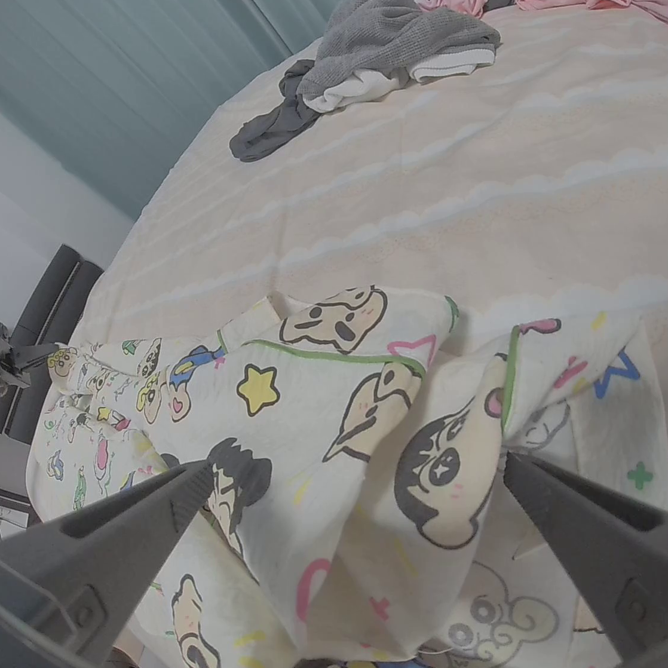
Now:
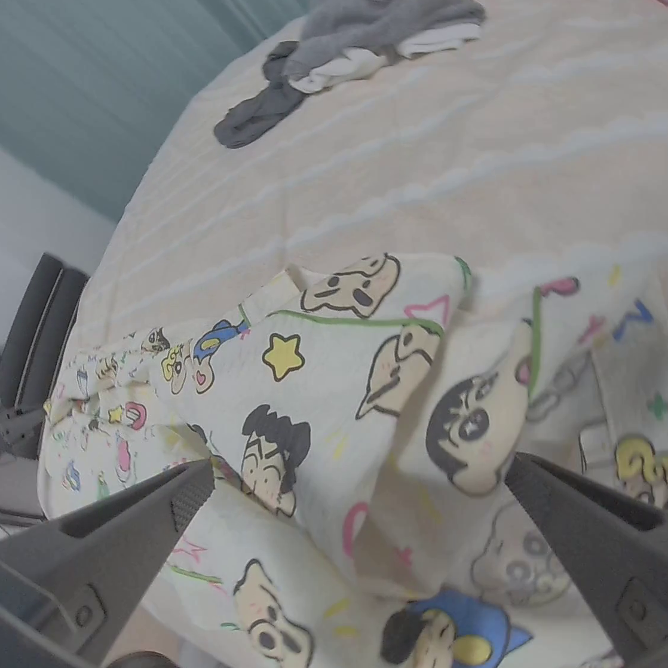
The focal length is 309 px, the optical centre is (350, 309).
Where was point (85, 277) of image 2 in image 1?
[99, 271]
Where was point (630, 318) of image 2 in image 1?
[614, 372]
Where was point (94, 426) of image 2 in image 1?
[81, 420]
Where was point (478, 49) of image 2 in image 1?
[489, 75]
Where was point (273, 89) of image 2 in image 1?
[287, 107]
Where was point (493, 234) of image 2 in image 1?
[482, 270]
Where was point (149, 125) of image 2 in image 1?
[173, 130]
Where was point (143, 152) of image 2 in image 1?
[165, 157]
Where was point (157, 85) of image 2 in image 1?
[184, 92]
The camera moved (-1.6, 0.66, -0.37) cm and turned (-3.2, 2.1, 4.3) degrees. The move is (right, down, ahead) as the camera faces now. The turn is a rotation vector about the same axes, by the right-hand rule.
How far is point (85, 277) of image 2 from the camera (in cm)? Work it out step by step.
Match in image 1: (99, 271)
Lens distortion: too large to triangulate
Estimated depth ≈ 165.2 cm
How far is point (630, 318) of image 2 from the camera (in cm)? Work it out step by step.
Match in image 1: (614, 372)
Lens distortion: too large to triangulate
Estimated depth ≈ 9.6 cm
